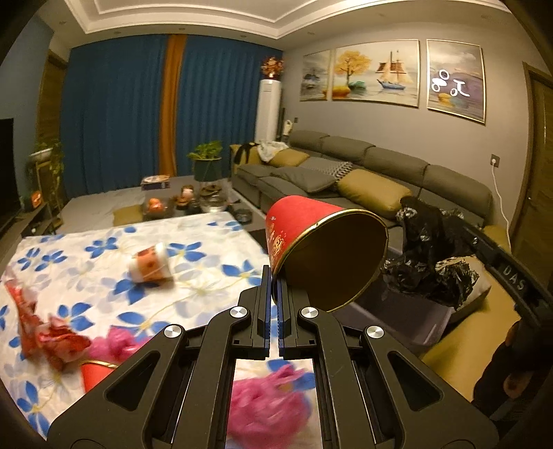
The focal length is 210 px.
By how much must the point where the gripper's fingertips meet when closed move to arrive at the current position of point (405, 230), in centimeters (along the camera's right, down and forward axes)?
(11.5, -2.6, 2.7)

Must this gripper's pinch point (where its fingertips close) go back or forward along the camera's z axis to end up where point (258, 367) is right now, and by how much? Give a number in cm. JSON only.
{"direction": "forward", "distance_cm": 9.1}

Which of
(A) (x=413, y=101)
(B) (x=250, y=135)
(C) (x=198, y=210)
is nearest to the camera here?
(C) (x=198, y=210)

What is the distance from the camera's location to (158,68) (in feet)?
6.80

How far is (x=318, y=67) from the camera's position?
2304 millimetres

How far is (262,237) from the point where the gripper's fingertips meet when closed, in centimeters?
97.5

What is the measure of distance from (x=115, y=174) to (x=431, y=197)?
375.6 centimetres

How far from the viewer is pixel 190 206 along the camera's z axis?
1101 mm

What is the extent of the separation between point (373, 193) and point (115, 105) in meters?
3.33

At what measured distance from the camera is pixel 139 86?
6.761 feet

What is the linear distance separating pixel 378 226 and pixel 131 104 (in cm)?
329.5

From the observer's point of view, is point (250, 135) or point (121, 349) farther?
point (250, 135)

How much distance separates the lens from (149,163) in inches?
104.20

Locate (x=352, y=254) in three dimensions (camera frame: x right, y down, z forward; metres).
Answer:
(0.055, 0.024, 0.139)

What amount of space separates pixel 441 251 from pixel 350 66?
2648 millimetres

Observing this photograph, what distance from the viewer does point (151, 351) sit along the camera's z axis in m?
0.05

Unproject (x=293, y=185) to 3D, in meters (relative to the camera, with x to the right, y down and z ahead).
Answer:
(0.176, -0.305, 1.854)

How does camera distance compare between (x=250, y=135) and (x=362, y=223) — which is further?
(x=250, y=135)

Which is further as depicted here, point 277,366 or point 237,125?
point 237,125

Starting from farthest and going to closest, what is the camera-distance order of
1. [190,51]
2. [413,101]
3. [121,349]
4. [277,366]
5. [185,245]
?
[190,51], [413,101], [185,245], [277,366], [121,349]

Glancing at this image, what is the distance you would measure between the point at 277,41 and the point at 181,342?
3713mm

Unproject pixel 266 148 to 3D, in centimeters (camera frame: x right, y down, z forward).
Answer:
(-9.1, -91.8, 261.1)

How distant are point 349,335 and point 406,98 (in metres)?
2.22

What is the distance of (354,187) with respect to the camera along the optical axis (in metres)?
1.67

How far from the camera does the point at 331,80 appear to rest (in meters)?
2.18

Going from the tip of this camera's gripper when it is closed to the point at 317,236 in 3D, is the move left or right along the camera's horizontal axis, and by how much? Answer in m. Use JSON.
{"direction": "right", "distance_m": 0.034}

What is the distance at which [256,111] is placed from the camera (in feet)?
10.35
